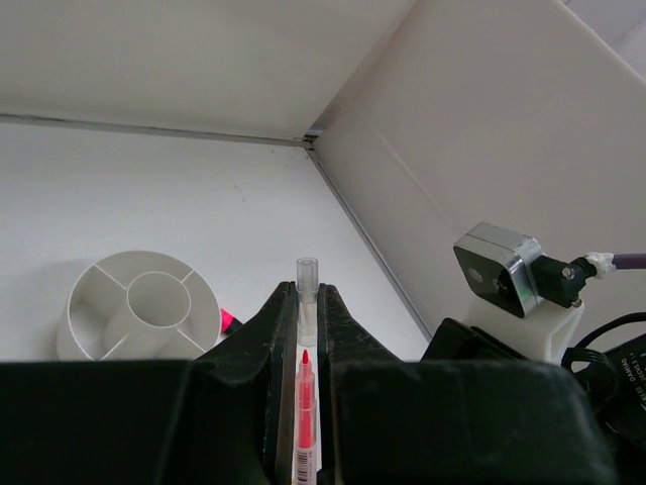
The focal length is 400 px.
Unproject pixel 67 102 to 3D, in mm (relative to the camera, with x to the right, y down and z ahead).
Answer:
(-383, -215, 579)

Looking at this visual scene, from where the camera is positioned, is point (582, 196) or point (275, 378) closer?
point (275, 378)

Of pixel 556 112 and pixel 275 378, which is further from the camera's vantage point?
pixel 556 112

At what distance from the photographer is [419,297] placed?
887mm

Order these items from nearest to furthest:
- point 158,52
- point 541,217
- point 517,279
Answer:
1. point 517,279
2. point 158,52
3. point 541,217

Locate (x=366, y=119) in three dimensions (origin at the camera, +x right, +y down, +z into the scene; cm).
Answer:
(9.7, -30.3, 93.2)

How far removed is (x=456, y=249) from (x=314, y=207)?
2.090 ft

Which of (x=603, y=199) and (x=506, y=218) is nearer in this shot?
(x=603, y=199)

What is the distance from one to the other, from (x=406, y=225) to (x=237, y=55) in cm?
48.7

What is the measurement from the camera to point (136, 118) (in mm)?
670

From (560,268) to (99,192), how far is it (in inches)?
22.41

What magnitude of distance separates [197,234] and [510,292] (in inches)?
19.95

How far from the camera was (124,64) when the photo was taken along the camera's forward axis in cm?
57.3

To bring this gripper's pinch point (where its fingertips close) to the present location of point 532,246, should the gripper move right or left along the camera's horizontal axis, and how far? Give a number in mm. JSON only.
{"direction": "right", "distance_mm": 109}

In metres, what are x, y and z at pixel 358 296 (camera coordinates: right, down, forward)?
(0.063, 0.093, 0.758)

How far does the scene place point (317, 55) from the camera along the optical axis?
0.76 metres

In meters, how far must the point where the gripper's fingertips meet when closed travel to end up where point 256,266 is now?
0.51

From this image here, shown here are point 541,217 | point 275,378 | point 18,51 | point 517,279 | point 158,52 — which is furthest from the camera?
point 541,217

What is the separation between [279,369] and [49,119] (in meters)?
0.67

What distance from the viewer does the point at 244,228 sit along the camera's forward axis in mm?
682

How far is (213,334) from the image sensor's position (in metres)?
0.43

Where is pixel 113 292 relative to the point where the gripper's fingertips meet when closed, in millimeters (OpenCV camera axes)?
(-211, 29, 251)

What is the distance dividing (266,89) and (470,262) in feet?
2.18

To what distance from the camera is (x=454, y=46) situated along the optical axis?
77.1cm

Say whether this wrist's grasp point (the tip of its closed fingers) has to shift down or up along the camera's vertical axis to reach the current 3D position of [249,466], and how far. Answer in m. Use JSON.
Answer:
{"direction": "down", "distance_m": 0.018}

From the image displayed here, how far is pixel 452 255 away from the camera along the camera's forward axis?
0.83 m

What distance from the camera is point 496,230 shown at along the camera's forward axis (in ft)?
0.69
